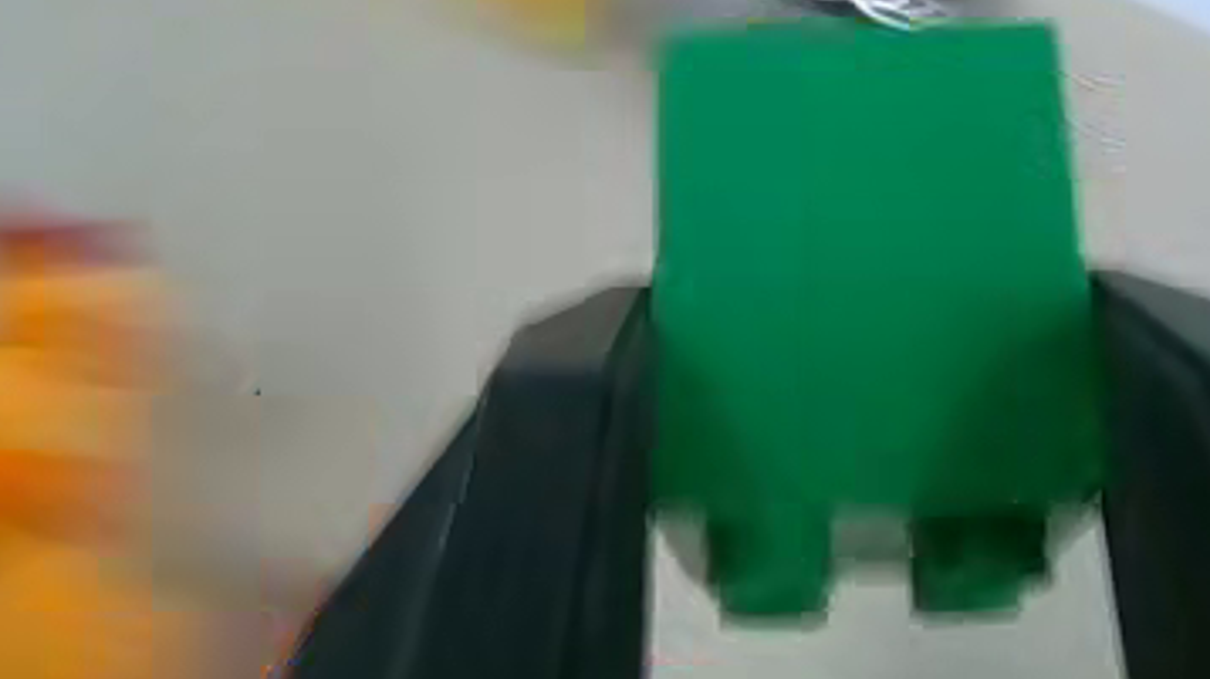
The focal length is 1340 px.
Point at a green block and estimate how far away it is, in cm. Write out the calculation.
Position in the image: (873, 315)
Endpoints: (870, 33), (879, 519)
Apparent size = sqrt((879 - 870)^2 + (519 - 33)^2) = 486 px
True size ≈ 3.6 cm
Depth = focal length * true size / apparent size = 1340 * 3.6 / 486 = 9.9 cm
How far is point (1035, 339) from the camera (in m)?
0.094
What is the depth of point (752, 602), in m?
0.097
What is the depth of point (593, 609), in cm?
6.4
